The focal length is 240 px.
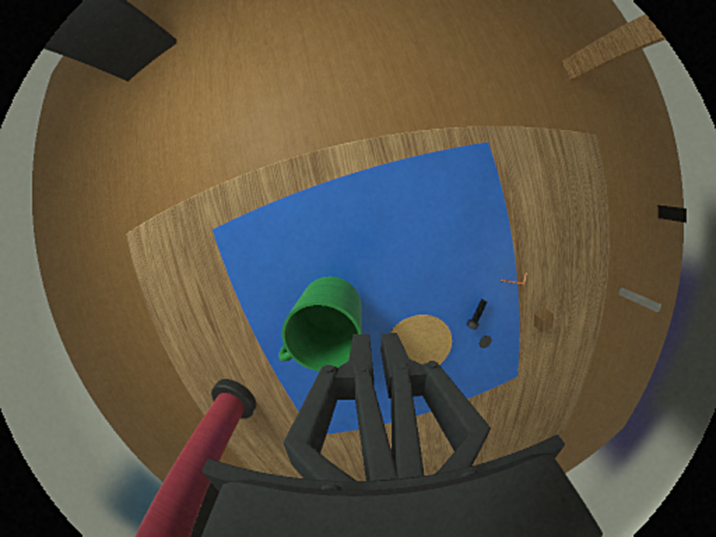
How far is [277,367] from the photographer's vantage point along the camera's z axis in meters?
0.350

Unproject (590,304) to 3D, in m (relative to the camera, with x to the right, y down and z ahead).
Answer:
(0.491, 0.075, 0.329)

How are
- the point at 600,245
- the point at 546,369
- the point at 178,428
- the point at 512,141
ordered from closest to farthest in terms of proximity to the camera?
1. the point at 512,141
2. the point at 600,245
3. the point at 546,369
4. the point at 178,428

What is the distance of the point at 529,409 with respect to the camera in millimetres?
388

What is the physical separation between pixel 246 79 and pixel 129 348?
2.112 meters

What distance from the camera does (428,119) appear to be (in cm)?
91.2

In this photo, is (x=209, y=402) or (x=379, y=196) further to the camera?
(x=209, y=402)

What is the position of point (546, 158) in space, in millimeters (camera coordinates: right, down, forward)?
(302, -176, 271)

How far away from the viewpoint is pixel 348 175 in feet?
0.935

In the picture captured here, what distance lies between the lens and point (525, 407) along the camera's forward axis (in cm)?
38.5

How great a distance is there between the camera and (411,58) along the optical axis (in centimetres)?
83.0

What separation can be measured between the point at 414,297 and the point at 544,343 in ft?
0.986

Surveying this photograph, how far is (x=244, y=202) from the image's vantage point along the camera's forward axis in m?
0.293

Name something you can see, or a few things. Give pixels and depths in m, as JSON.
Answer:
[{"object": "coaster", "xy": [424, 339], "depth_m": 0.332}, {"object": "mug", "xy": [322, 325], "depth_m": 0.327}, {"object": "cube", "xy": [543, 319], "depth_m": 0.305}, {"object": "bolt", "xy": [477, 312], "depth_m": 0.313}, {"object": "coin", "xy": [485, 341], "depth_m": 0.337}]

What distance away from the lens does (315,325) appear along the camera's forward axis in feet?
1.072

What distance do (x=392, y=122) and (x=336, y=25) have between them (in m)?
0.681

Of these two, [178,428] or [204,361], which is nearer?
[204,361]

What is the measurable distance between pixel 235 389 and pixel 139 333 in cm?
165.4
